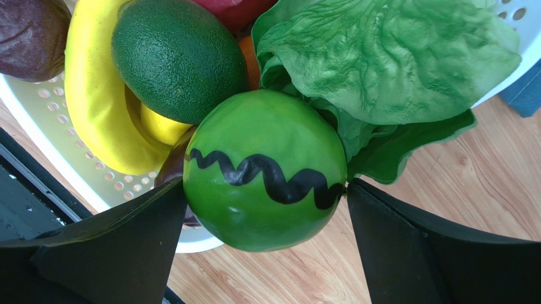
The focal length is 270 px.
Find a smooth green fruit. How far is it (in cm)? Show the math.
Location: (179, 58)
Edge pixels: (128, 86), (220, 23)
Size in pixels = √((220 - 128)² + (86 - 23)²) = 112 px
Actual size ≈ 6.3 cm
Distance from the camera = focal length × actual size / size in pixels = 270 × 6.3 / 112 = 15.2 cm
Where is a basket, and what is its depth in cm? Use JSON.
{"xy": [34, 100], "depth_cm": 20.5}
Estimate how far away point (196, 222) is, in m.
0.189
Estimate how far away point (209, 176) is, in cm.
11.4
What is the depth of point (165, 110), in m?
0.154
